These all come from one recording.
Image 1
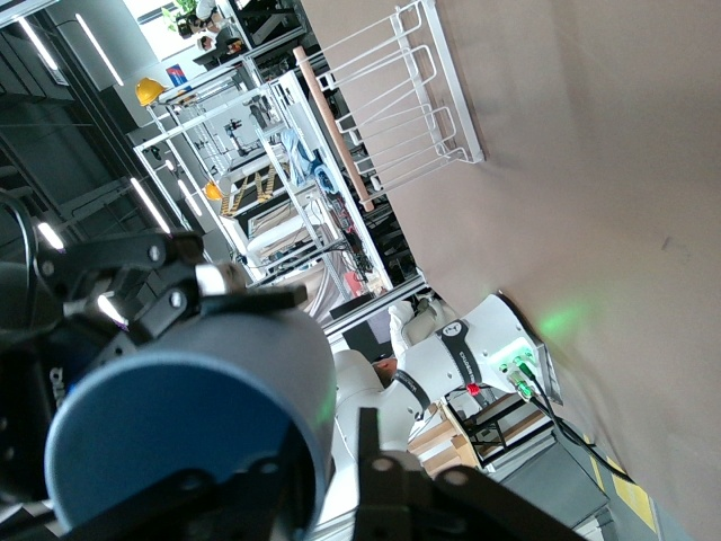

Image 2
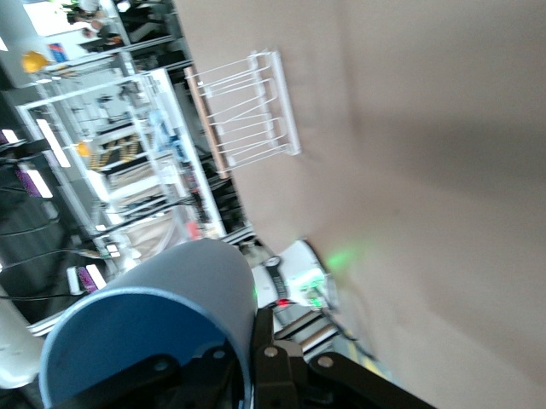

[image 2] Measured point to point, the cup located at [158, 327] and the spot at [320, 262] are 32.7 inches apart.
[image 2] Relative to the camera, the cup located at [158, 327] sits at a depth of 7.0 inches.
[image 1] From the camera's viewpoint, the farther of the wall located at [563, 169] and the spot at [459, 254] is the spot at [459, 254].
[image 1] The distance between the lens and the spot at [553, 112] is 17.8 inches.
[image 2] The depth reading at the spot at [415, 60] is 15.5 inches.
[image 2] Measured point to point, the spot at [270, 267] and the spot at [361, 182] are 18.2 inches apart.
